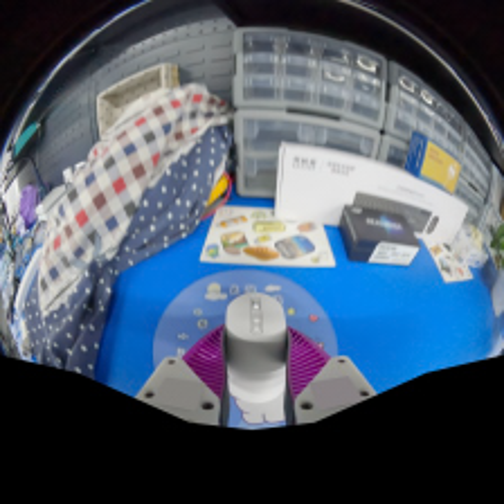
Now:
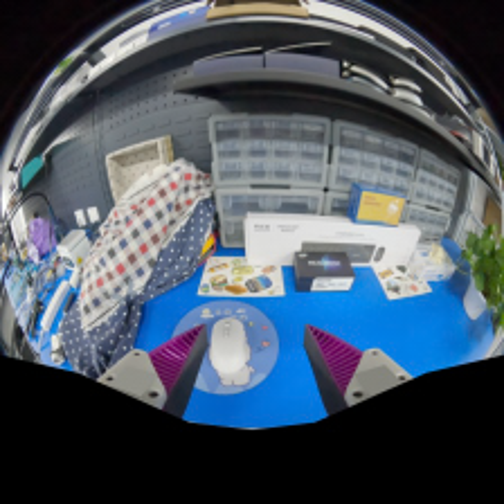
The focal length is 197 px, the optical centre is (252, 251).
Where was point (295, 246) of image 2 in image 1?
[346, 197]
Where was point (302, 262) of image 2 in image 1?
[358, 219]
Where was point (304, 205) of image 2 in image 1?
[356, 147]
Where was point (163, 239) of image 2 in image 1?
[151, 173]
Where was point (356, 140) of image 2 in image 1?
[413, 87]
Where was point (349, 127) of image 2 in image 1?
[406, 72]
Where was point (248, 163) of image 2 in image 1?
[286, 80]
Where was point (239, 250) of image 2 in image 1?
[263, 201]
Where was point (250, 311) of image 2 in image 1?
[286, 287]
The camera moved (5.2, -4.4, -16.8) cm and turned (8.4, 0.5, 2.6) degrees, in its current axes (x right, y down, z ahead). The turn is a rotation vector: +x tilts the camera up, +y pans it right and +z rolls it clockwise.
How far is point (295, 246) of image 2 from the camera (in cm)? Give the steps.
Same point in image 1: (346, 197)
Lens distortion: too large to triangulate
Depth: about 49.2 cm
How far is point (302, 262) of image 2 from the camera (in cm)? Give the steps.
Same point in image 1: (358, 219)
Lens distortion: too large to triangulate
Depth: about 46.6 cm
